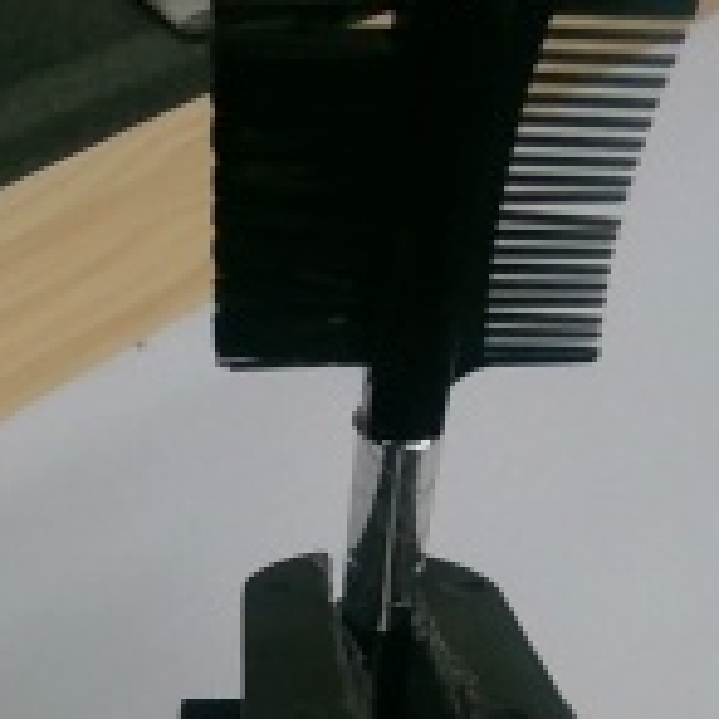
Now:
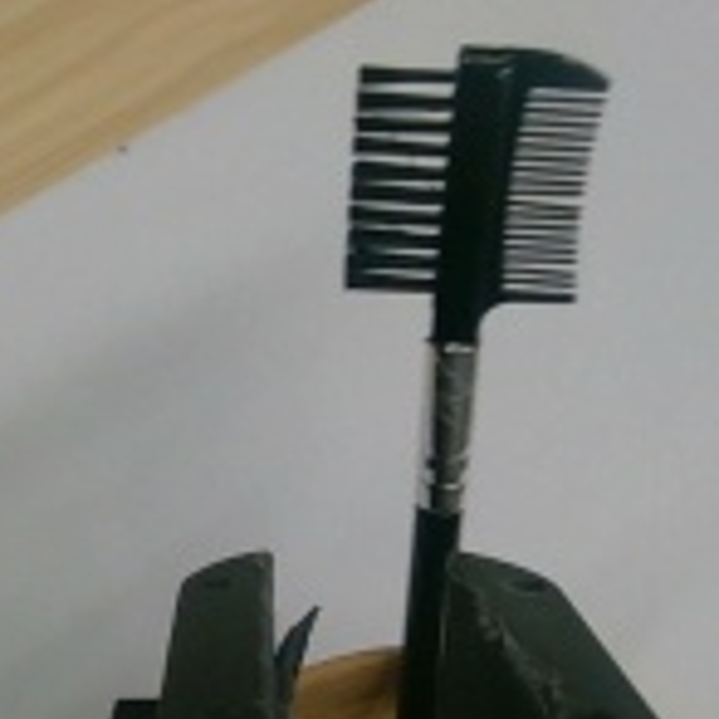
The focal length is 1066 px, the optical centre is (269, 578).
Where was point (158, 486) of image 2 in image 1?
[170, 648]
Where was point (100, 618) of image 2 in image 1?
out of view
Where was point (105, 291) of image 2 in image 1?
[125, 471]
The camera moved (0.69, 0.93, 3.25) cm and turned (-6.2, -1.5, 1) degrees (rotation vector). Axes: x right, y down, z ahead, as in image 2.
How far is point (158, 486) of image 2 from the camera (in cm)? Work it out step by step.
Same point in image 1: (170, 648)
Lens distortion: small
With the camera's turn undone = (170, 648) rotated by (6.2, 1.5, -1) degrees = (198, 534)
Disparity in y = 534 − 486 = 48 px
Pixels from centre = 534 − 578 = -44 px
Depth = (focal length × move down − pixels from centre × move ahead) ÷ disparity = (1066 × 0.93 − (-44) × 3.25) ÷ 48 = (991.38 − (-143)) ÷ 48 = 1134.38 ÷ 48 = 23.6 cm
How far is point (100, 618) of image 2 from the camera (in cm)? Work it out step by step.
Same point in image 1: out of view, so can't triangulate
Depth ≈ 22.4 cm
